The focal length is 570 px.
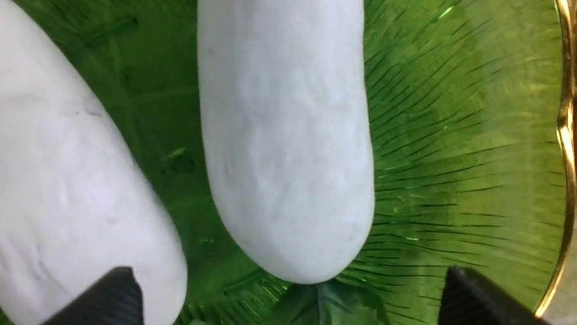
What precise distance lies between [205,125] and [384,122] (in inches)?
2.97

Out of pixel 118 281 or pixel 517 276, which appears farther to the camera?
pixel 517 276

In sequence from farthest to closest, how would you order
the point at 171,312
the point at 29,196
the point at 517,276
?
the point at 517,276 > the point at 171,312 > the point at 29,196

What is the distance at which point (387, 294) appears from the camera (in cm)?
21.3

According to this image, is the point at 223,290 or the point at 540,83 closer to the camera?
the point at 540,83

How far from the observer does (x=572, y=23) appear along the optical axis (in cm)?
17.0

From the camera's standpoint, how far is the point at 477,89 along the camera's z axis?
0.616 ft

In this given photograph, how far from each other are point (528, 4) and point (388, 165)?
0.229ft

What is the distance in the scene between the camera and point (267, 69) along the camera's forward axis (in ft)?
0.47

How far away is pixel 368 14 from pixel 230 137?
0.07 meters

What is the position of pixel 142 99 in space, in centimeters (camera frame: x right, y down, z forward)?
(-4.9, -2.1, 19.0)

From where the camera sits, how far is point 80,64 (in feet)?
0.61

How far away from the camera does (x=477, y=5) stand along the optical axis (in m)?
0.17

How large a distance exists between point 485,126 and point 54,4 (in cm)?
14.4

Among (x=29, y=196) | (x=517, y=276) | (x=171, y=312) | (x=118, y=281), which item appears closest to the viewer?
(x=118, y=281)

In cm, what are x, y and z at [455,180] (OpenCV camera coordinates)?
(5.9, 0.7, 20.3)

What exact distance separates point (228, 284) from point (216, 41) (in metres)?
0.10

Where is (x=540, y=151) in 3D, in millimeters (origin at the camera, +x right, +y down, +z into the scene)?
(80, -4, 183)

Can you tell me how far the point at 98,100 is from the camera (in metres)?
0.17

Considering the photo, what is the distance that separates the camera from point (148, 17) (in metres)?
0.18

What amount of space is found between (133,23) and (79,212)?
6.9 cm

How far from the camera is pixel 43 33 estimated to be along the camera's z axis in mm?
164
